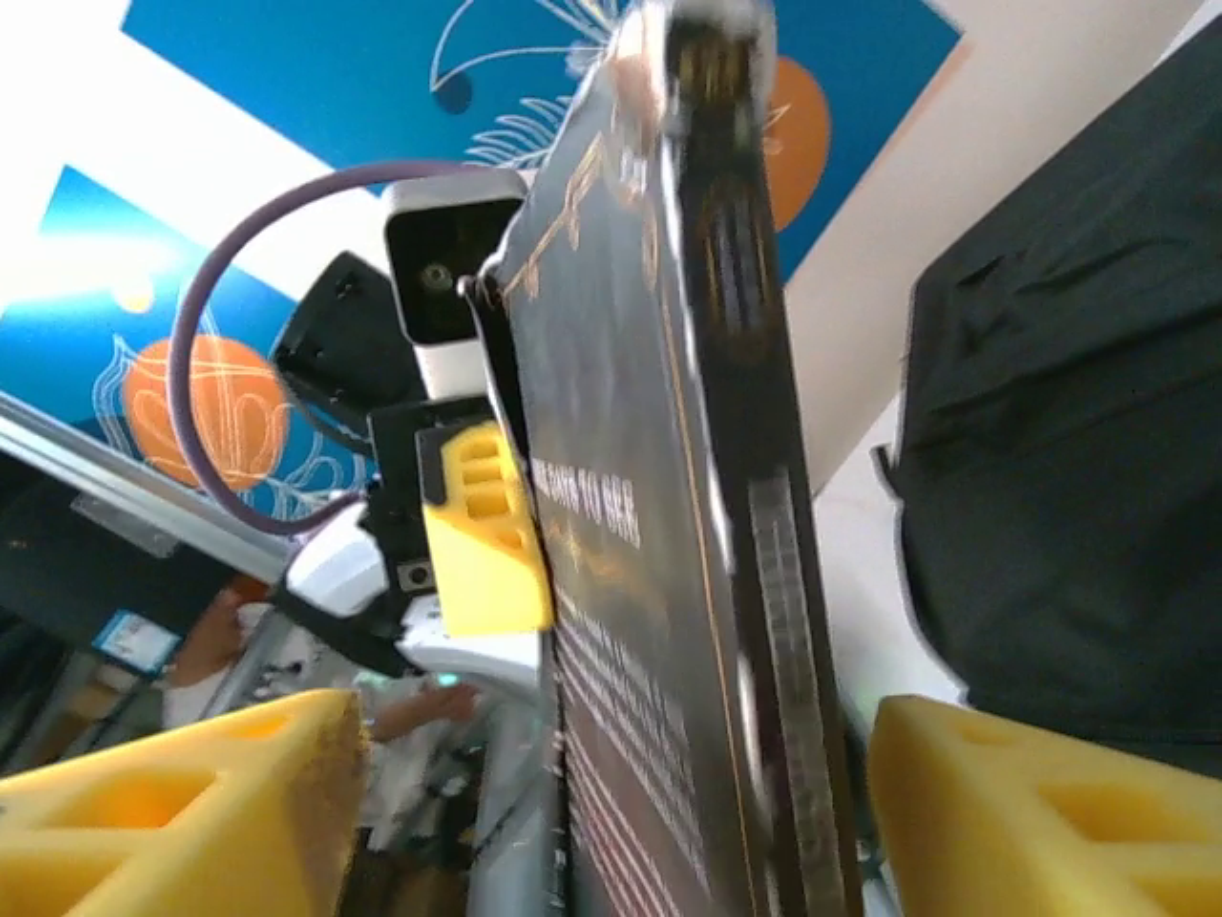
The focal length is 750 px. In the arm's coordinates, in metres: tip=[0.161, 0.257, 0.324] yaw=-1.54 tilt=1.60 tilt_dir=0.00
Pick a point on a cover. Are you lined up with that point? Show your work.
Cover: at (634, 277)
Going straight down, the gripper lands at: (651, 744)
Gap right in the picture ≈ 0.046 m, ignoring height (the point only appears left of the landing spot because of the viewpoint)
Gap up in the picture ≈ 0.005 m
Picture right, in the arm's axes = (cos(yaw), sin(yaw)) = (cos(-1.54), sin(-1.54)) = (0.031, -1.000)
Picture up, in the arm's axes = (-sin(yaw), cos(yaw)) = (1.000, 0.031)
Move = gap right * picture right + gap up * picture up = 0.046 * (0.031, -1.000) + 0.005 * (1.000, 0.031) = (0.006, -0.046) m
New position = tip + move = (0.161, 0.257) + (0.006, -0.046) = (0.167, 0.211) m
Length of the move = sqrt(0.006^2 + (-0.046)^2) = 0.046 m
Lined up (within 0.02 m)? 0.046 >= 0.02, so no
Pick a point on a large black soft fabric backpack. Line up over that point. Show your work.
Large black soft fabric backpack: at (1054, 476)
Going straight down, the gripper lands at: (651, 744)
Gap right in the picture ≈ 0.047 m
Gap up in the picture ≈ 0.243 m
Picture right, in the arm's axes = (cos(yaw), sin(yaw)) = (cos(-1.54), sin(-1.54)) = (0.031, -1.000)
Picture up, in the arm's axes = (-sin(yaw), cos(yaw)) = (1.000, 0.031)
Move = gap right * picture right + gap up * picture up = 0.047 * (0.031, -1.000) + 0.243 * (1.000, 0.031) = (0.244, -0.039) m
New position = tip + move = (0.161, 0.257) + (0.244, -0.039) = (0.405, 0.218) m
Length of the move = sqrt(0.244^2 + (-0.039)^2) = 0.247 m
Lined up already (within 0.02 m)? 0.247 >= 0.02, so no
